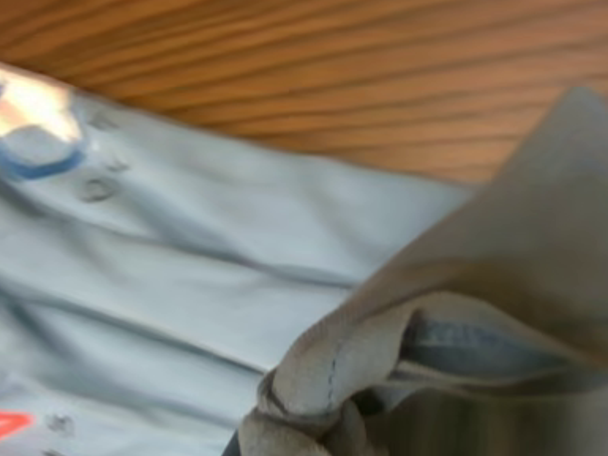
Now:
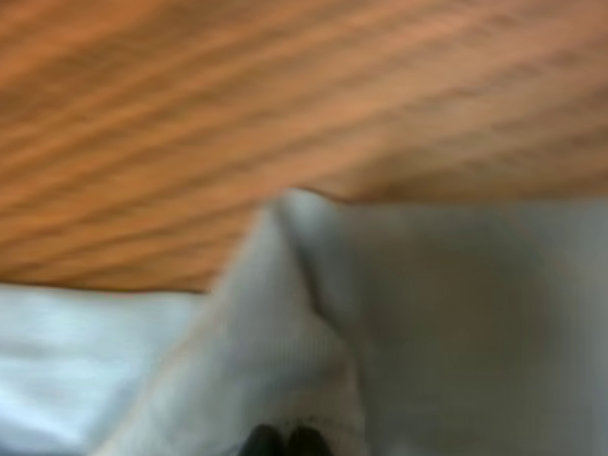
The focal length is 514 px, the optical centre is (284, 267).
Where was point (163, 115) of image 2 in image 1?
[347, 30]
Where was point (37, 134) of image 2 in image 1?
[252, 29]
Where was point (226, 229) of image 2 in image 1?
[374, 118]
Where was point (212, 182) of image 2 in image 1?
[371, 83]
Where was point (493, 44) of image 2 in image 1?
[604, 13]
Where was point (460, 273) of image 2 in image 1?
[536, 174]
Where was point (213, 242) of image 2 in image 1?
[362, 126]
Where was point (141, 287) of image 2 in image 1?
[302, 151]
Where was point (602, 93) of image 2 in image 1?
out of view
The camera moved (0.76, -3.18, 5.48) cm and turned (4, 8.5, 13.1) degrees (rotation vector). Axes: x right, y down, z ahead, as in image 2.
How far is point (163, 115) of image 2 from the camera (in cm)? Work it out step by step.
Match in image 1: (347, 30)
Lens distortion: small
Without the rotation = (347, 30) rotated by (-4, -8.5, -13.1) degrees = (221, 73)
Disparity in x = 221 - 163 = 58 px
Pixels from centre = 221 - 284 = -63 px
Depth = (focal length * move right - pixels from centre * move ahead) / disparity = (514 * 0.76 - (-63) * 5.48) / 58 = (390.64 - (-345.24)) / 58 = 735.88 / 58 = 12.7 cm
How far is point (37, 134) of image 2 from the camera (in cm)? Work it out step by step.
Match in image 1: (252, 29)
Lens distortion: small
Without the rotation = (252, 29) rotated by (-4, -8.5, -13.1) degrees = (127, 87)
Disparity in x = 127 - 37 = 90 px
Pixels from centre = 127 - 284 = -157 px
Depth = (focal length * move right - pixels from centre * move ahead) / disparity = (514 * 0.76 - (-157) * 5.48) / 90 = (390.64 - (-860.36)) / 90 = 1251 / 90 = 13.9 cm
